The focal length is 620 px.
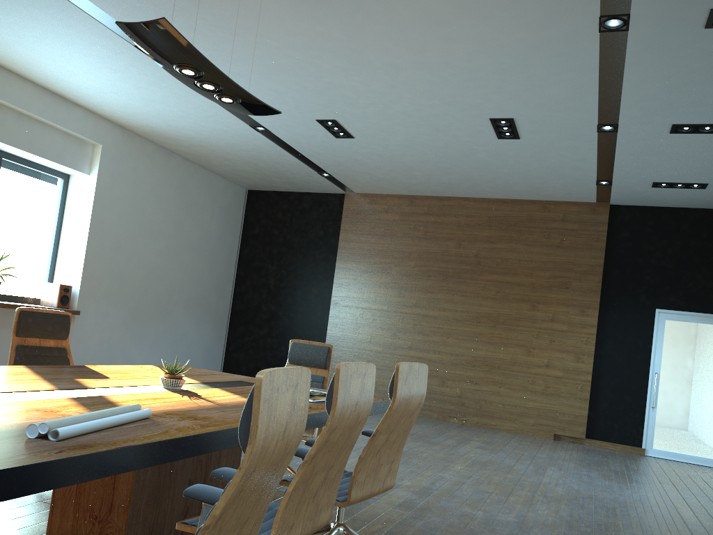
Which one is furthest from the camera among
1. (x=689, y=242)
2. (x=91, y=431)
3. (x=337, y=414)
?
(x=689, y=242)

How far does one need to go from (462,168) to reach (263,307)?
477cm

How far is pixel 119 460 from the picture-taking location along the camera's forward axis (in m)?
1.88

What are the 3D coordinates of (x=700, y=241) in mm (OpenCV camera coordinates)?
(5053, -803, 9070)

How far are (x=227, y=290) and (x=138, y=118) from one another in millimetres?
4128

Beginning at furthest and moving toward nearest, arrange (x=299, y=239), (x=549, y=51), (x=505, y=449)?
1. (x=299, y=239)
2. (x=505, y=449)
3. (x=549, y=51)

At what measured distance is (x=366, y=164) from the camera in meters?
9.07

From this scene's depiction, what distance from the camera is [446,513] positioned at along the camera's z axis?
180 inches

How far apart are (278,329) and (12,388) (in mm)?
8661

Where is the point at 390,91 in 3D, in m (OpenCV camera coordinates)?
(0.34, -2.08, 6.28)

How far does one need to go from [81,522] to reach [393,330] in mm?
7770

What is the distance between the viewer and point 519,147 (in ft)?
24.5

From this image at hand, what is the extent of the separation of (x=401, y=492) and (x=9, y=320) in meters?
5.45

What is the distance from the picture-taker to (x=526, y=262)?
9.84 metres

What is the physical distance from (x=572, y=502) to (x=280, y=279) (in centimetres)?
722

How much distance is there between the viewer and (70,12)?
545cm

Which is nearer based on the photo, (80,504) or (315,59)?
(80,504)

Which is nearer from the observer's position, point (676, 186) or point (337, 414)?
point (337, 414)

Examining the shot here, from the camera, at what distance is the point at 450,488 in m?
5.37

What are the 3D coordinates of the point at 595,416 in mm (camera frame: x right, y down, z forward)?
(3621, 1819, 9339)

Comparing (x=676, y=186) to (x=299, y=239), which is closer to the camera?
(x=676, y=186)

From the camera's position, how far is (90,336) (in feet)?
28.3

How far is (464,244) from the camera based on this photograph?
1022 cm
